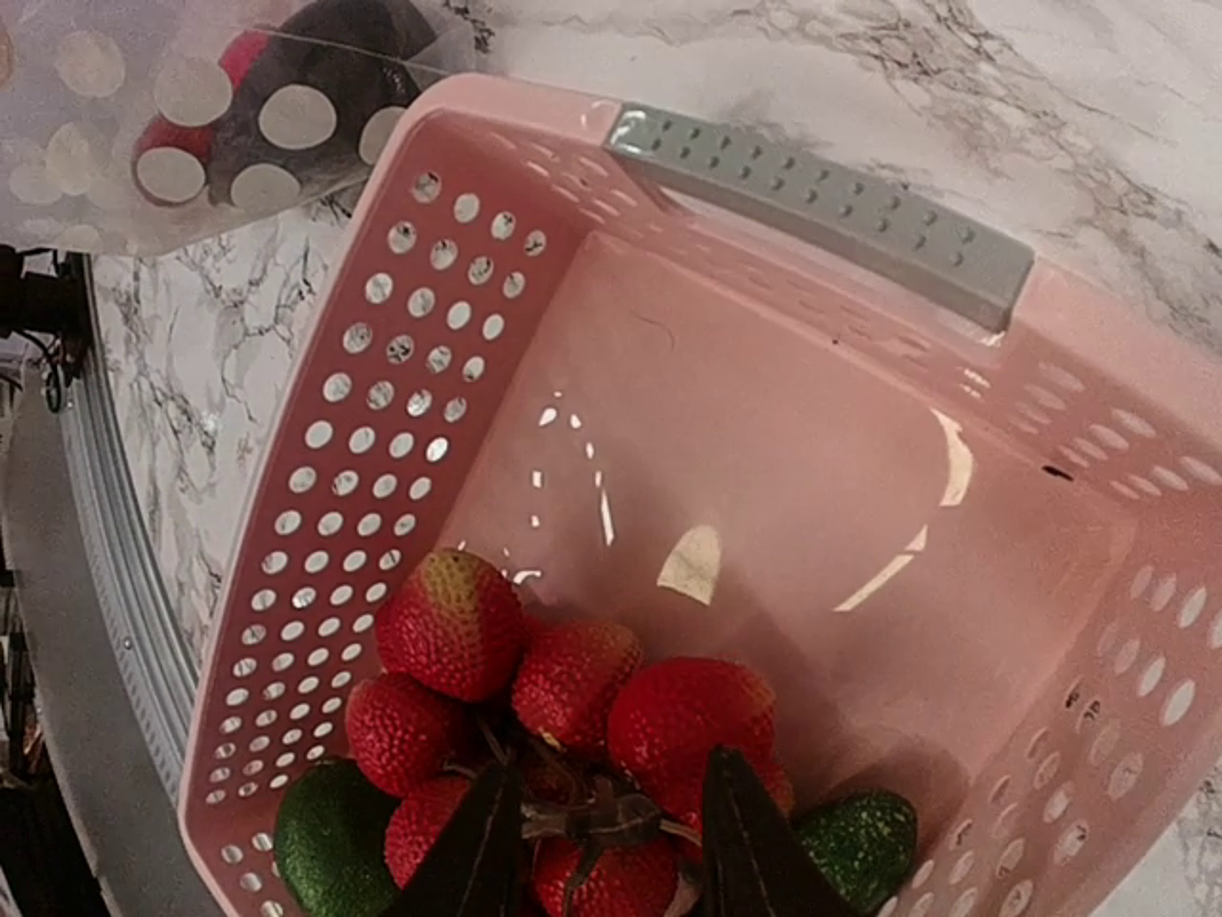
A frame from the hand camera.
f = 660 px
1. How far is the red berries at column 459, row 619 from me, looking through this camera (meters)? Round it. Digits only.
0.16
2. Do you have the pink basket in sight? (Y/N)
Y
